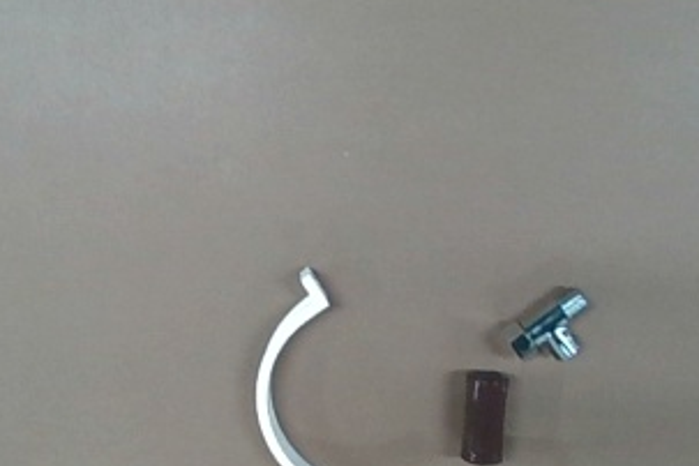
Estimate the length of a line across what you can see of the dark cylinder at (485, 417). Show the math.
True span ≈ 6.4 cm
Endpoints: (483, 465), (487, 372)
Span in pixels = √((487 − 483)² + (465 − 372)²) = 93 px
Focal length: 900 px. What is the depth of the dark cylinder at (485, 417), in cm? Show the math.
Distance = focal length × true span / span in pixels = 900 × 6.4 / 93 = 61.9 cm
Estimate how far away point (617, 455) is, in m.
0.63
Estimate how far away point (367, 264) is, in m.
0.62
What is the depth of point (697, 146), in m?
0.59
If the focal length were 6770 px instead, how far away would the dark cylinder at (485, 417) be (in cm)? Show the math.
Distance = focal length × true span / span in pixels = 6770 × 6.4 / 93 = 465.9 cm
